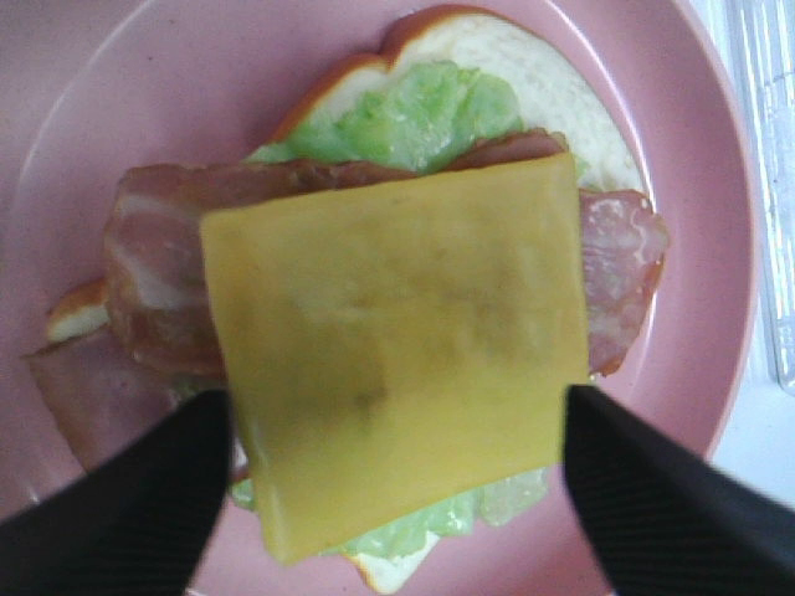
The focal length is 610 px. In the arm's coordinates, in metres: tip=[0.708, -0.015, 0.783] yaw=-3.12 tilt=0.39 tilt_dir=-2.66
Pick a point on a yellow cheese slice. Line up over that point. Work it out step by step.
Yellow cheese slice: pixel (398, 360)
Going straight down, the gripper lands at: (380, 415)
Gap right in the image ≈ 0.003 m
Gap up in the image ≈ 0.011 m
Image right, in the arm's axes = (cos(yaw), sin(yaw)) = (cos(-3.12), sin(-3.12)) = (-1.000, -0.022)
Image up, in the arm's axes = (-sin(yaw), cos(yaw)) = (0.022, -1.000)
Move = gap right × image right + gap up × image up = 0.003 × (-1.000, -0.022) + 0.011 × (0.022, -1.000) = (-0.003, -0.011) m
New position = tip + move = (0.708, -0.015) + (-0.003, -0.011) = (0.705, -0.026) m
Distance to move = √((-0.003)² + (-0.011)²) = 0.011 m
Already lined up (within 0.02 m)? 0.011 < 0.02, so yes
